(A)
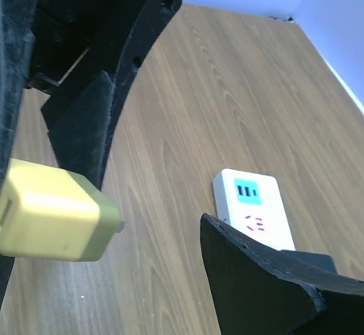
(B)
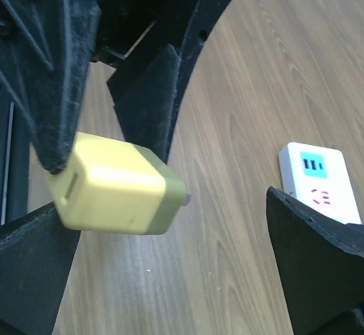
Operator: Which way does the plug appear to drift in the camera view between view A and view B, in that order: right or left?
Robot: right
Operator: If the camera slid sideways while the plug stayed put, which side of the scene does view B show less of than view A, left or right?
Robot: right
